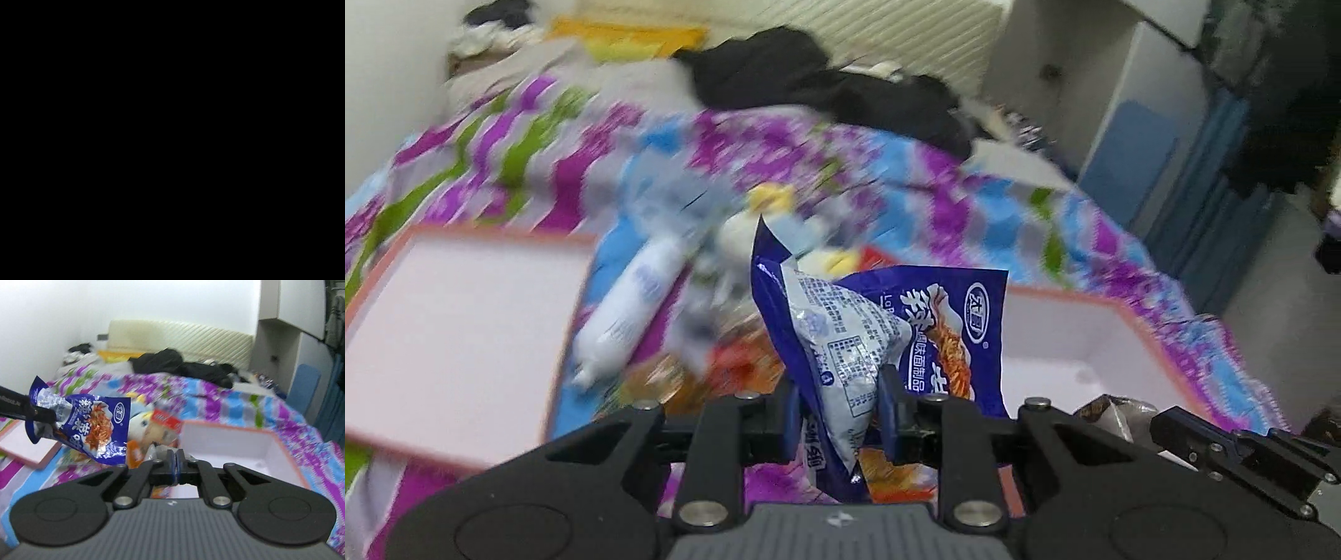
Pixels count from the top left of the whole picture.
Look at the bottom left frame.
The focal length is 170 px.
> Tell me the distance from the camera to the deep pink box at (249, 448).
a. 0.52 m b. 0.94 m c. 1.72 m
a
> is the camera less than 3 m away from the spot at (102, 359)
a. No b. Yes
b
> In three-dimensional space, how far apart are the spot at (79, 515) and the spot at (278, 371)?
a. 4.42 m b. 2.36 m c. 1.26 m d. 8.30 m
b
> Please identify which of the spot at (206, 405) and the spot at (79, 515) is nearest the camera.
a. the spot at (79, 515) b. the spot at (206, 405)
a
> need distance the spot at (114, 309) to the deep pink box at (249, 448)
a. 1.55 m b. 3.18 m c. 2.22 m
c
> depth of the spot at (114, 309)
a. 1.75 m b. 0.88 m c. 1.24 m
a
